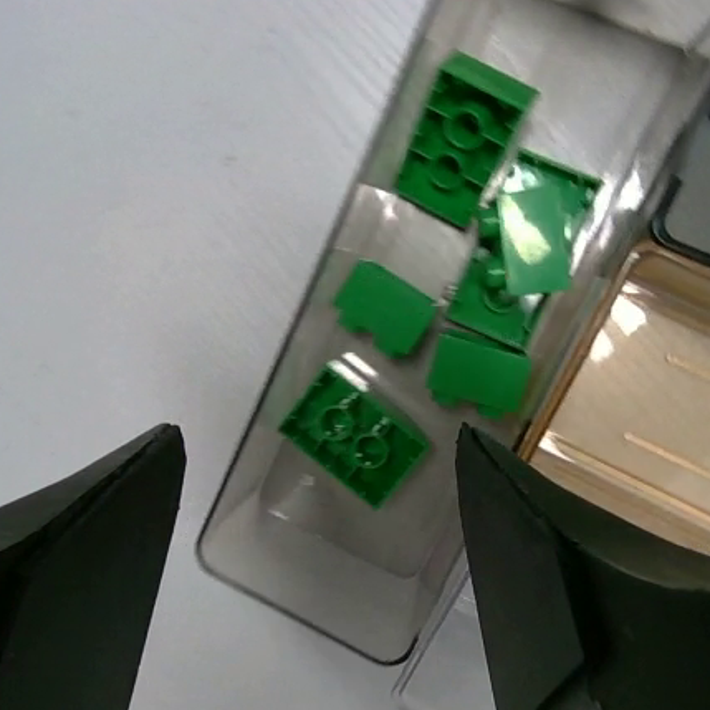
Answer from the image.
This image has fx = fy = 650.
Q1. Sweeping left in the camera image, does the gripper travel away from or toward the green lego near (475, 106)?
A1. away from

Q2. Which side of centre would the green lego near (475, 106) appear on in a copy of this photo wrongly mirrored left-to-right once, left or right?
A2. left

